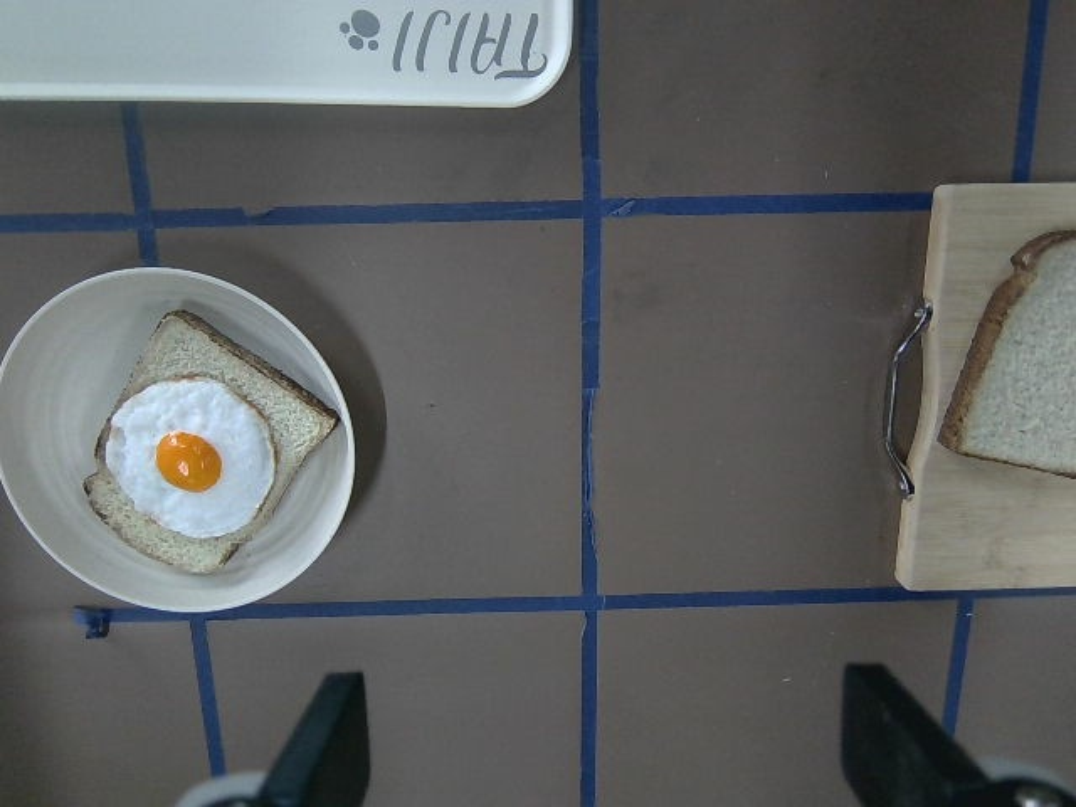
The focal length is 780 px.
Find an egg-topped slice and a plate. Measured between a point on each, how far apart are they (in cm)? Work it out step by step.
Egg-topped slice: pixel (189, 449), depth ≈ 42.4 cm
Plate: pixel (69, 362), depth ≈ 43.5 cm
Gap across the image ≈ 8.7 cm
Depth gap = 43.5 - 42.4 = 1.1 cm
Distance = √(gap across the image² + depth gap²) = √(8.7² + 1.1²) = 8.8 cm
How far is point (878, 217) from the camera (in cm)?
43.3
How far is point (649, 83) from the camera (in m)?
0.414
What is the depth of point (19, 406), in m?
0.430
